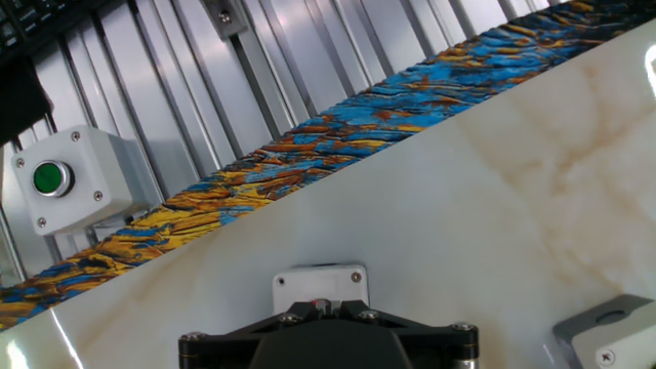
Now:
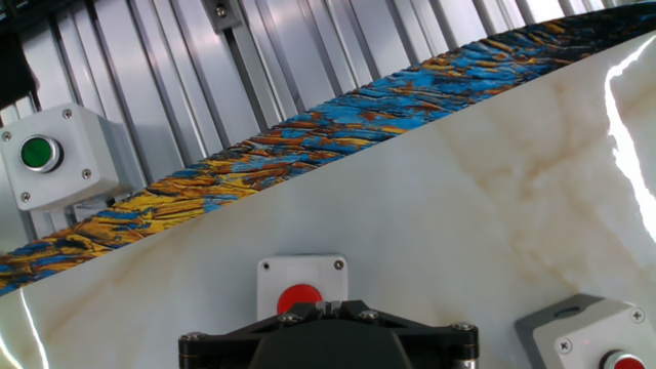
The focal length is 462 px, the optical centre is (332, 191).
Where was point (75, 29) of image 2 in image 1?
[84, 47]
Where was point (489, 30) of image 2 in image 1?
[509, 14]
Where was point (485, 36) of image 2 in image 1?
[505, 21]
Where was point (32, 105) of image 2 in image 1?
[48, 126]
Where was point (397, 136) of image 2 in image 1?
[414, 135]
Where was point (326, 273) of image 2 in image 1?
[343, 286]
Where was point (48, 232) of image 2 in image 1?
[71, 252]
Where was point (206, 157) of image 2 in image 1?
[219, 169]
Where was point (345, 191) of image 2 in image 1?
[363, 195]
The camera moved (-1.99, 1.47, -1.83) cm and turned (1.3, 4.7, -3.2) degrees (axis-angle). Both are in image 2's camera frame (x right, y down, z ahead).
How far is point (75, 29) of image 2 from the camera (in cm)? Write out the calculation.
Match in image 1: (84, 47)
Lens distortion: small
Corrected for the turn = (84, 47) rotated by (-1.3, -4.7, 3.2) degrees = (44, 37)
Parallax in x = 44 - 75 = -31 px
Pixels from centre = 44 - 332 = -288 px
Depth = (focal length · move right - pixels from centre · move ahead) / parallax = (462 · (-1.99) - (-288) · (-1.83)) / (-31) = (-919.38 - 527.04) / (-31) = -1446.42 / (-31) = 46.7 cm
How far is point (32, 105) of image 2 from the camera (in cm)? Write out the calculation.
Match in image 1: (48, 126)
Lens distortion: small
Corrected for the turn = (48, 126) rotated by (-1.3, -4.7, 3.2) degrees = (-2, 116)
Parallax in x = -2 - 32 = -34 px
Pixels from centre = -2 - 332 = -334 px
Depth = (focal length · move right - pixels from centre · move ahead) / parallax = (462 · (-1.99) - (-334) · (-1.83)) / (-34) = (-919.38 - 611.22) / (-34) = -1530.6 / (-34) = 45.0 cm
